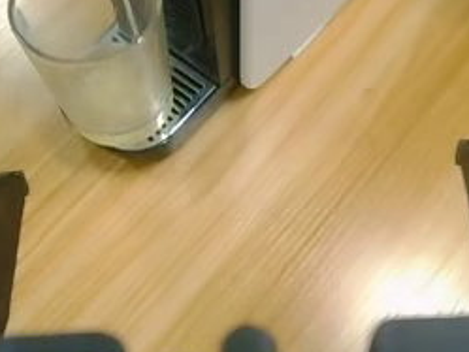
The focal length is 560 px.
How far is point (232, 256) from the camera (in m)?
0.332
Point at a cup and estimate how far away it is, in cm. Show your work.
Location: (127, 61)
Endpoints: (28, 56), (165, 41)
Size in pixels = √((165 − 28)² + (56 − 41)²) = 138 px
Physical size ≈ 6.4 cm
Depth = focal length × physical size ÷ size in pixels = 560 × 6.4 ÷ 138 = 26.0 cm
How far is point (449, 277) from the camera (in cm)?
32.8
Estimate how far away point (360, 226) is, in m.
0.340
